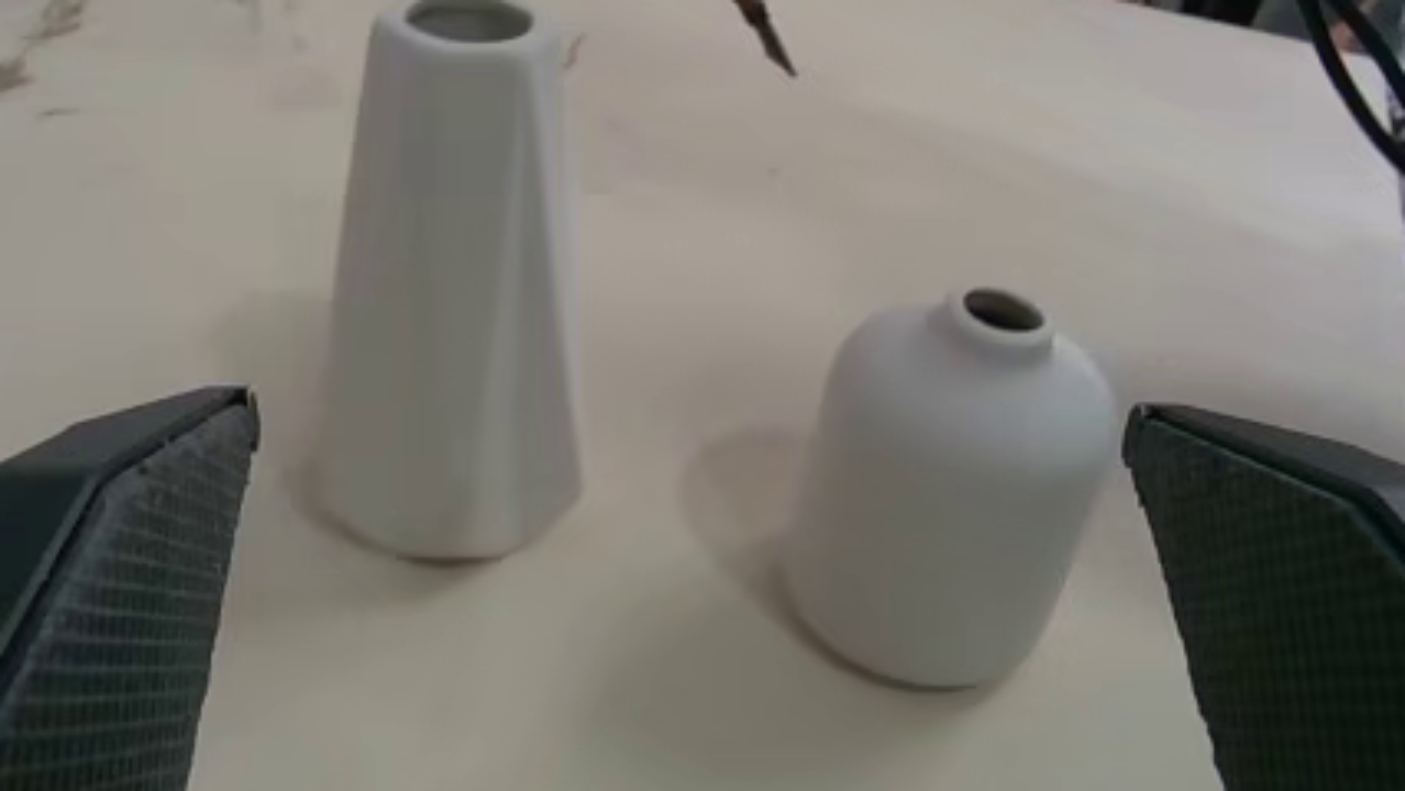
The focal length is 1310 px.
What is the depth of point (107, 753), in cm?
7.2
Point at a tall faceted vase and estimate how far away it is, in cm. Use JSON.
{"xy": [450, 426], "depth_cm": 33.0}
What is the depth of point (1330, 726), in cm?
7.5
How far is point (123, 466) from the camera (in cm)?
7.9
